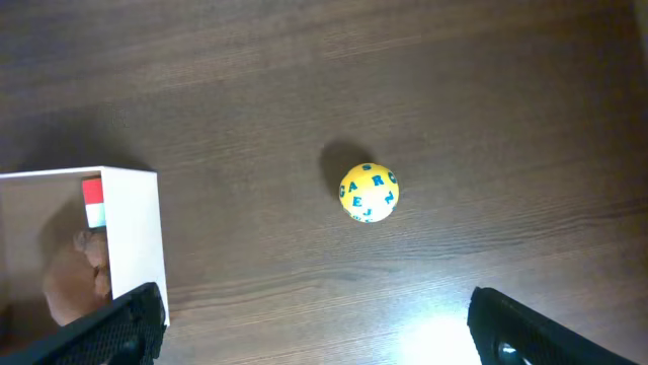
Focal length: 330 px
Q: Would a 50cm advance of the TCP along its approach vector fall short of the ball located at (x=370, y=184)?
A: no
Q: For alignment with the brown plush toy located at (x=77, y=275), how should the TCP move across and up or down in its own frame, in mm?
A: 249 left, then 153 down
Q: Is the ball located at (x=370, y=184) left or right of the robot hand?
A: right
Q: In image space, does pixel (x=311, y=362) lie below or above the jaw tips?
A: below
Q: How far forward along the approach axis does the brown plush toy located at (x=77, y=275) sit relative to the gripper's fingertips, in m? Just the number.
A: 0.187
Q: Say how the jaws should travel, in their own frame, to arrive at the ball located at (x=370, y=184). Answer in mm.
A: 50 right, then 75 down, then 242 forward
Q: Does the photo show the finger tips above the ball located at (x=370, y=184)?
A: no
